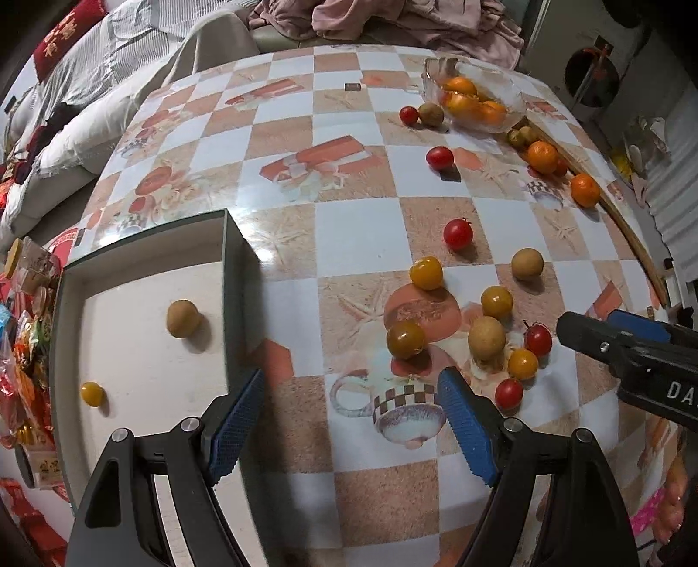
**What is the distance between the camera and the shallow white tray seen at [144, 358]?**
~156 millimetres

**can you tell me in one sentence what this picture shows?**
a gripper with blue pads is held over a checked tabletop scattered with small red, yellow and brown round fruits, with a shallow white tray on the left and a clear bowl of orange fruit at the back.

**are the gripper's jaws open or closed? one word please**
open

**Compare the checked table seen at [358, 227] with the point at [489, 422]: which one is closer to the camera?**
the point at [489, 422]

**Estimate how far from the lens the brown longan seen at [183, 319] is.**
~146 millimetres

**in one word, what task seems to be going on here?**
sorting

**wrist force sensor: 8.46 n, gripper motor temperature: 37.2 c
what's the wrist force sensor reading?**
8.46 n

